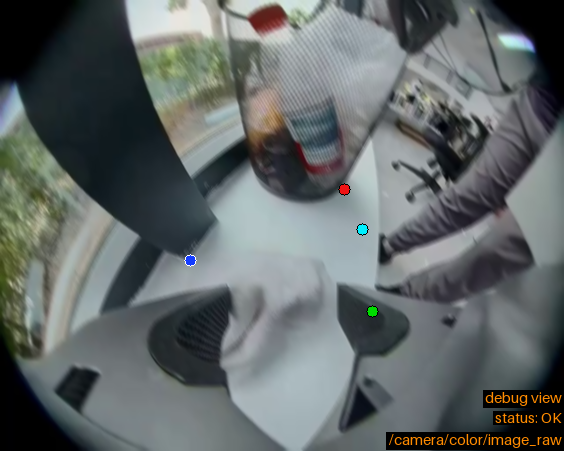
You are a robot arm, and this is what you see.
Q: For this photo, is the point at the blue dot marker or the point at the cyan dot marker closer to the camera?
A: The point at the blue dot marker
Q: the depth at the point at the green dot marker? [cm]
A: Approx. 5.3 centimeters
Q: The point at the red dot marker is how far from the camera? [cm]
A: Approx. 23.0 centimeters
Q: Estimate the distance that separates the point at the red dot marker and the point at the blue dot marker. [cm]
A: Approx. 28.0 centimeters
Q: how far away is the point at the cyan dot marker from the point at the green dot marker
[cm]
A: Approx. 15.8 centimeters
